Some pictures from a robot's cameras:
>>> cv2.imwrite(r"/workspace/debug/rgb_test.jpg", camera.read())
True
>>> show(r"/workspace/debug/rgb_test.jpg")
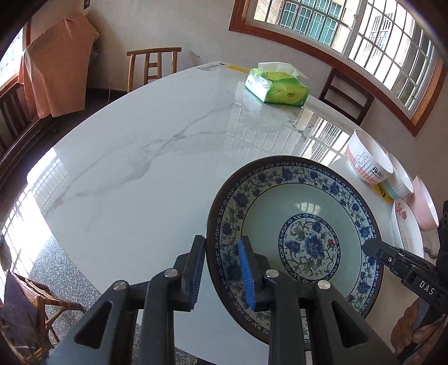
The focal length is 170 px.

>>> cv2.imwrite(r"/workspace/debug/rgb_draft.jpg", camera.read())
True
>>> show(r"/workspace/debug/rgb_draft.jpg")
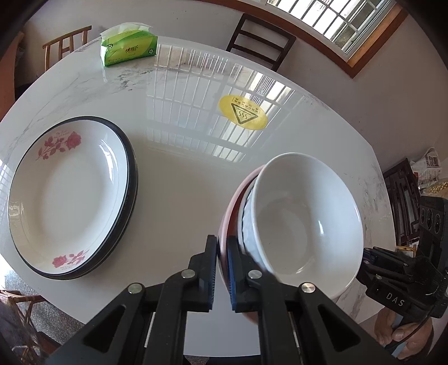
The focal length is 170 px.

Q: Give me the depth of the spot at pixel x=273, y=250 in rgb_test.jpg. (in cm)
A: 13.9 centimetres
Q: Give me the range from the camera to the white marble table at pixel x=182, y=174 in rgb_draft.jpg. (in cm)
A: 19.8 centimetres
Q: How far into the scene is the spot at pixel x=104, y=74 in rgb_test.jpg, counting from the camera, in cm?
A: 122.7 centimetres
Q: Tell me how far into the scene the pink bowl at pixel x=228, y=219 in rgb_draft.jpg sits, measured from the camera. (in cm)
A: 11.2 centimetres
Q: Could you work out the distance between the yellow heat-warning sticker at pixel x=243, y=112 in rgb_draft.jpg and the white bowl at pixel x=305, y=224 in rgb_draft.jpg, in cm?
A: 22.4 centimetres
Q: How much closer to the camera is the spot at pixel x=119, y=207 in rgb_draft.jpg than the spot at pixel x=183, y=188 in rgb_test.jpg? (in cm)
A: 5.0 centimetres
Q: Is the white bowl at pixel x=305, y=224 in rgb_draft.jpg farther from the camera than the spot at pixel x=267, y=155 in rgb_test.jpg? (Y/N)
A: N
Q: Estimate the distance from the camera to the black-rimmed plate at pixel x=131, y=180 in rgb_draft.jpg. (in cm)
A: 14.1 centimetres
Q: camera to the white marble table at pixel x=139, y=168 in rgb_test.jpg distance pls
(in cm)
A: 17.9 centimetres
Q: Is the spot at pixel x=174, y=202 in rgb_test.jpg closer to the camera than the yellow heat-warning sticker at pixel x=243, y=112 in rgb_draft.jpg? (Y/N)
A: Y
